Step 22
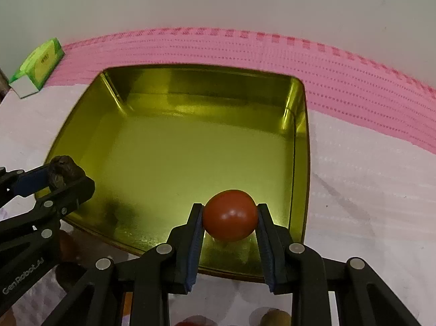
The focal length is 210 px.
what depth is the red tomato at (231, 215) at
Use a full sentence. The depth at the red tomato at (231, 215) is 10.0 centimeters.
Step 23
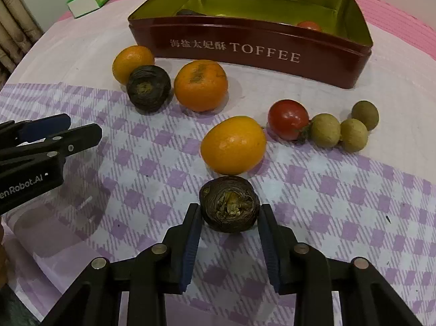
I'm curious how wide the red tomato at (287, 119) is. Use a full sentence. A gripper closing on the red tomato at (287, 119) needs an opening of about 2.7 centimeters.
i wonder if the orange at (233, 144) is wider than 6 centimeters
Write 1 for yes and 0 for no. 0
